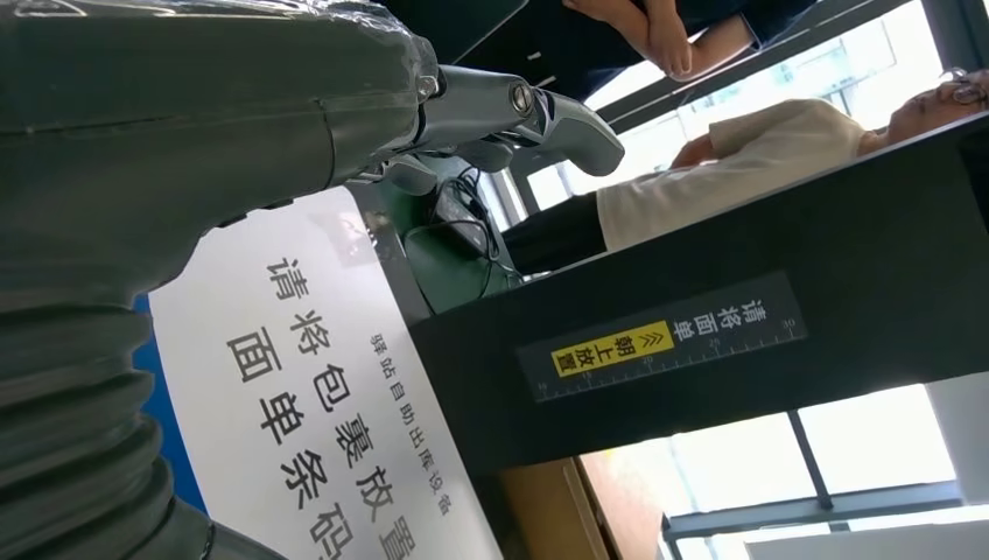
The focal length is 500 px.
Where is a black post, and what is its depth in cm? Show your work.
Location: (722, 337)
Opposite edges: (699, 224), (768, 413)
Apparent size = sqrt((768 - 699)**2 + (413 - 224)**2) = 201 px
True size ~ 13.7 cm
Distance = focal length * true size / apparent size = 500 * 13.7 / 201 = 34.1 cm
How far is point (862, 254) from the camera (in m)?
0.31
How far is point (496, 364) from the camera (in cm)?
41.4
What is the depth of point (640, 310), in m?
0.36
